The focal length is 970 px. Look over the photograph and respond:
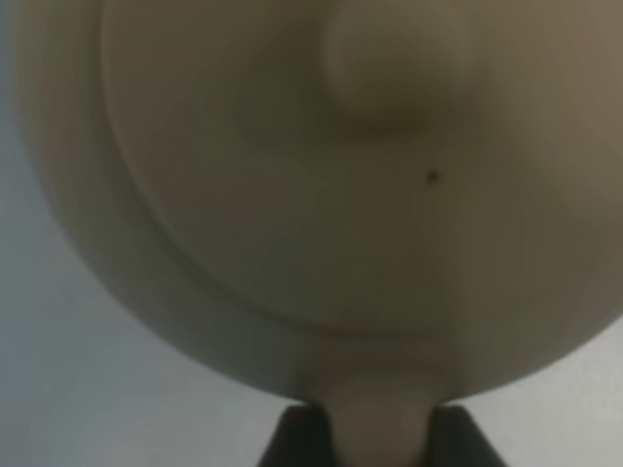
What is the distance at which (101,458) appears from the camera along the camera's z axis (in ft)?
0.624

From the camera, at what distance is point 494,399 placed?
17.7 centimetres

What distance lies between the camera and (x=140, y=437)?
18.8cm

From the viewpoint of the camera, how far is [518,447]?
0.179 metres

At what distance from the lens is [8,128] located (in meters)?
0.174

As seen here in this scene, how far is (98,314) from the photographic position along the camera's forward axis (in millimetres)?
182

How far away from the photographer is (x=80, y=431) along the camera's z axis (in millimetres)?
189

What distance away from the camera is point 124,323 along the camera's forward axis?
0.596ft

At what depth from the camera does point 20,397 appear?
0.189 m
